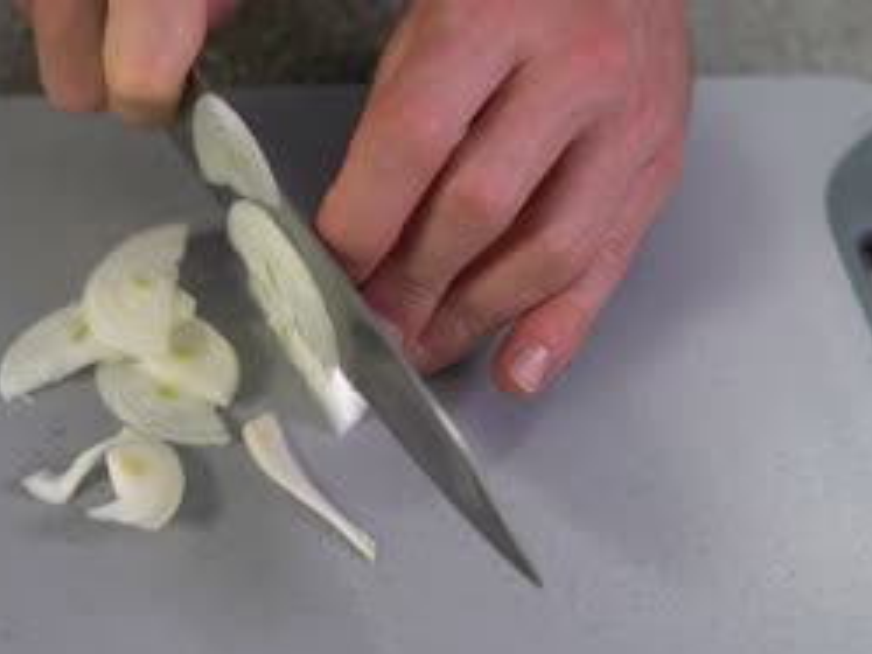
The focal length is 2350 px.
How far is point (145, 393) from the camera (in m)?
0.65
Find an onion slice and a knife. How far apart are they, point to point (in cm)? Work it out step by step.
Onion slice: at (292, 309), depth: about 64.0 cm
Knife: at (379, 365), depth: about 60.9 cm
Difference in the image plane: about 2.9 cm
Depth difference = 64.0 - 60.9 = 3.1 cm
Distance = sqrt(difference in the image plane^2 + depth difference^2) = sqrt(2.9^2 + 3.1^2) = 4.2 cm
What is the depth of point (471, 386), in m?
0.67
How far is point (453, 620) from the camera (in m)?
0.61
